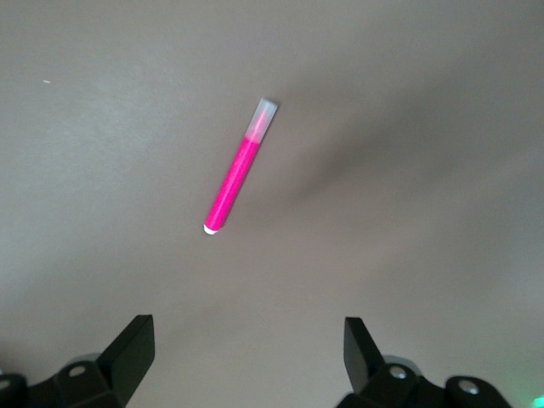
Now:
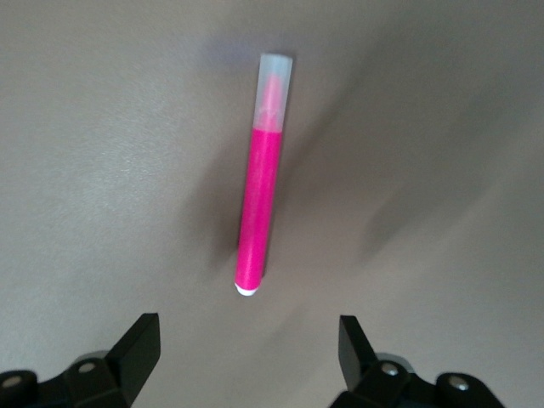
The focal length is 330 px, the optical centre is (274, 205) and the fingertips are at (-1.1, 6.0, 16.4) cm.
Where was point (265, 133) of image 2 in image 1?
[250, 141]
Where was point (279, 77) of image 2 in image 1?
[267, 114]
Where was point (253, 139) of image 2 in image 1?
[242, 142]
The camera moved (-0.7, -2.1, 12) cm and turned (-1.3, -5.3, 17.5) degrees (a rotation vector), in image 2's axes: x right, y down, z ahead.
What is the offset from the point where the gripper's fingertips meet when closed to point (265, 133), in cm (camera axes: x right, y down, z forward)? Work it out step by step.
Same point in image 1: (250, 141)
Lens distortion: small
Corrected for the turn = (250, 141) rotated by (1.3, 5.3, -17.5) degrees = (261, 139)
Parallax in y = 139 - 133 = 6 px, too small to triangulate
Estimated depth ~ 16.5 cm
Right of the camera = (x - centre x) * depth / focal length = (265 - 274) * 16.5 / 330 = -0.5 cm
Down from the camera = (y - centre y) * depth / focal length = (133 - 205) * 16.5 / 330 = -3.6 cm
Offset = (right, down, depth) - fingertips = (-0.5, -3.6, 16.5) - (-1.1, 6.0, 16.4) = (0.6, -9.6, 0.1) cm
Between the fingers? no
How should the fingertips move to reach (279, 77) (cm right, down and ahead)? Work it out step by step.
Same point in image 1: (267, 114)
Lens distortion: small
Corrected for the turn = (267, 114) rotated by (1.3, 5.3, -17.5) degrees = (269, 108)
Parallax in y = 108 - 77 = 31 px
Pixels from centre = 108 - 205 = -97 px
Depth = (focal length * move down - pixels from centre * move ahead) / parallax = (330 * (-2.1) - (-97) * 12) / 31 = (-693 - (-1164)) / 31 = 471 / 31 = 15.2 cm
Right of the camera = (x - centre x) * depth / focal length = (279 - 274) * 15.2 / 330 = 0.2 cm
Down from the camera = (y - centre y) * depth / focal length = (77 - 205) * 15.2 / 330 = -5.9 cm
Offset = (right, down, depth) - fingertips = (0.2, -5.9, 15.2) - (-1.1, 6.0, 16.4) = (1.3, -11.9, -1.2) cm
Between the fingers? no
